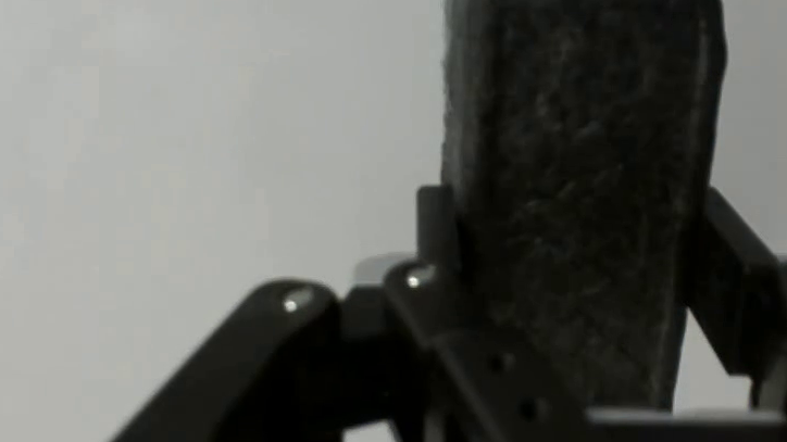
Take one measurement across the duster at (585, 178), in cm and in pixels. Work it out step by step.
True size ≈ 5.2 cm
Opposite edges: (442, 175), (707, 182)
Size in the image = √((707 - 442)² + (182 - 175)²) = 265 px
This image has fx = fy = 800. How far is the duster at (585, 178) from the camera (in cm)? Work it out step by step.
Distance from the camera = focal length · true size / size in the image = 800 · 5.2 / 265 = 15.7 cm
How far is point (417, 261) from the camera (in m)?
0.13
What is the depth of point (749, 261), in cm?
13.3
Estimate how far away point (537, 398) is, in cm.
9.0
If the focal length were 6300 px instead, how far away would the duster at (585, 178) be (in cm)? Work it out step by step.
Distance from the camera = focal length · true size / size in the image = 6300 · 5.2 / 265 = 123.6 cm
